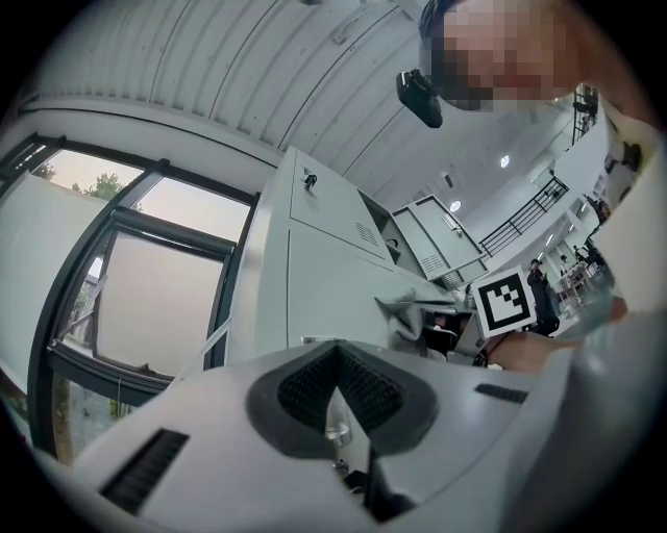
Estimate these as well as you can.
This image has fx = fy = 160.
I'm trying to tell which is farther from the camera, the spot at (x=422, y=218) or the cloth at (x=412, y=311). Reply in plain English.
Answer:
The spot at (x=422, y=218) is the more distant one.
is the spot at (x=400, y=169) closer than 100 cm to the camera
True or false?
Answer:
false
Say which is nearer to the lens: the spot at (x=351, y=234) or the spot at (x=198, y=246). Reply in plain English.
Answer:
Looks like the spot at (x=351, y=234).
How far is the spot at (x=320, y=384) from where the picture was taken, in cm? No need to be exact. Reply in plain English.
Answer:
8 cm.
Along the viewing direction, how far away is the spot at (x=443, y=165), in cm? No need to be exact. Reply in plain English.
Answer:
Depth: 157 cm.
